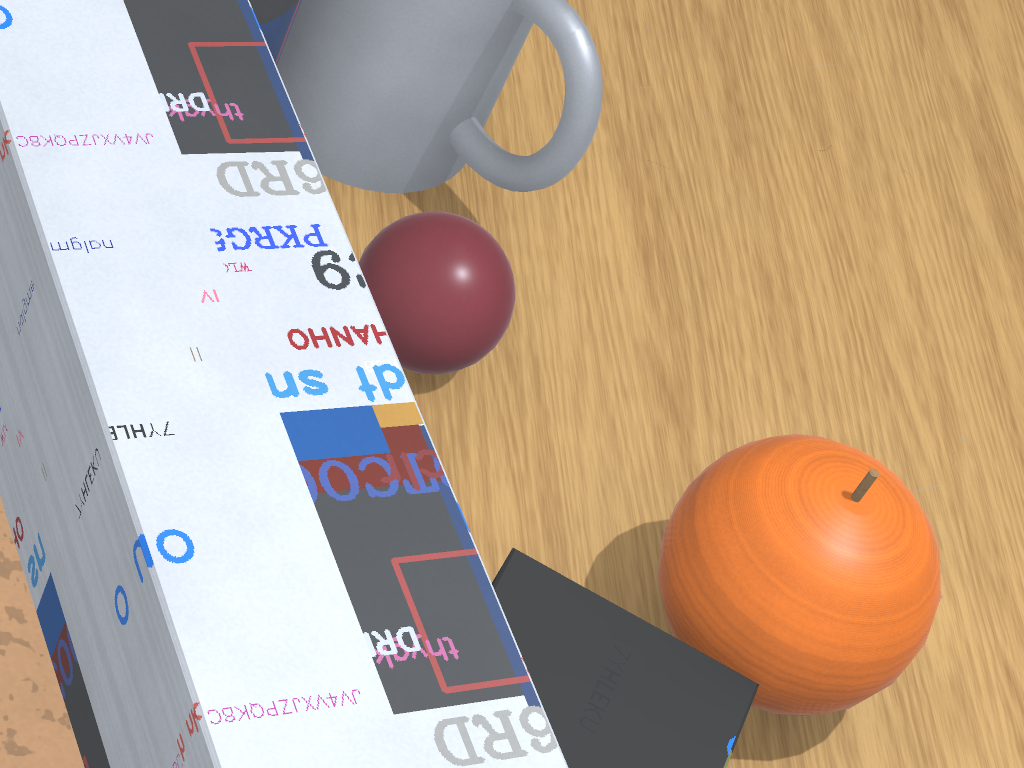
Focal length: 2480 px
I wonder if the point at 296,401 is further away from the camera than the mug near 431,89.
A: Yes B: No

B: No

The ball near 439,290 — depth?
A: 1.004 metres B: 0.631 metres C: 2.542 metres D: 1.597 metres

B: 0.631 metres

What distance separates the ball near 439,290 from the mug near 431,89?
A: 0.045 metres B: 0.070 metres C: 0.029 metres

B: 0.070 metres

